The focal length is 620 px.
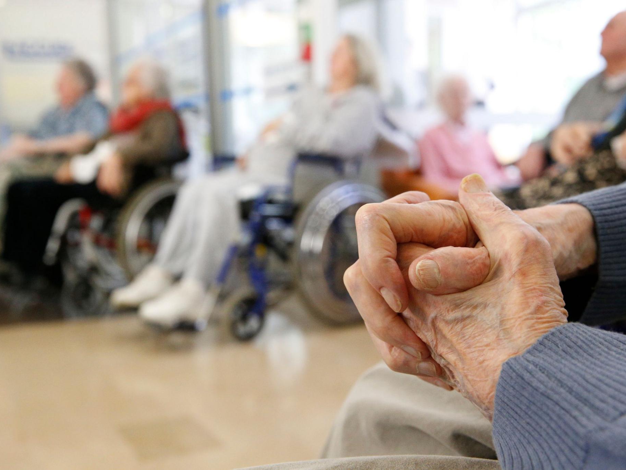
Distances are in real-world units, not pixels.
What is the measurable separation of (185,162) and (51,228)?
81 cm

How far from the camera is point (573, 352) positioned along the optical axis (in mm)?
460

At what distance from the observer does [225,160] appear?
3616mm

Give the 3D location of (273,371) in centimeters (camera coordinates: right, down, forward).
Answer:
(-15, 50, 228)

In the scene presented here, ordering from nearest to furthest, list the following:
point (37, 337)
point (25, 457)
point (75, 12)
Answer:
point (25, 457)
point (37, 337)
point (75, 12)

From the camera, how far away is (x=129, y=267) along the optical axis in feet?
10.2

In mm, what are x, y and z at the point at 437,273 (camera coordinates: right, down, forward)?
(111, 34, 555)

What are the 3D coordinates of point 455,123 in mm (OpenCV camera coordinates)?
(731, -570, 3177)

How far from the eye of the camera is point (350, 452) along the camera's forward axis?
72 cm

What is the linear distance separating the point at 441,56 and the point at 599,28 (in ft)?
4.73

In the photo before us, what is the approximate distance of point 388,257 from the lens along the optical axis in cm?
59

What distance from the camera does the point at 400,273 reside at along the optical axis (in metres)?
0.59

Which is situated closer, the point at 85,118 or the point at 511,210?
the point at 511,210

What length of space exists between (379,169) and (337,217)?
519 millimetres

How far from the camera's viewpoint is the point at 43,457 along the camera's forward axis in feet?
5.27

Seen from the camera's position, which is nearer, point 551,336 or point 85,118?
point 551,336

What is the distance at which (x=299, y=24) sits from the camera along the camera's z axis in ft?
13.6

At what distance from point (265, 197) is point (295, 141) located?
0.99ft

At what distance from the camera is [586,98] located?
83.7 inches

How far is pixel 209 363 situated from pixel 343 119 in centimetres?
124

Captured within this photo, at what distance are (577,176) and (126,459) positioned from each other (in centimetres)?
137

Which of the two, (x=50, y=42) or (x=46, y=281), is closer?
(x=46, y=281)

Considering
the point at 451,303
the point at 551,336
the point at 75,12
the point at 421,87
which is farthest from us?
the point at 75,12
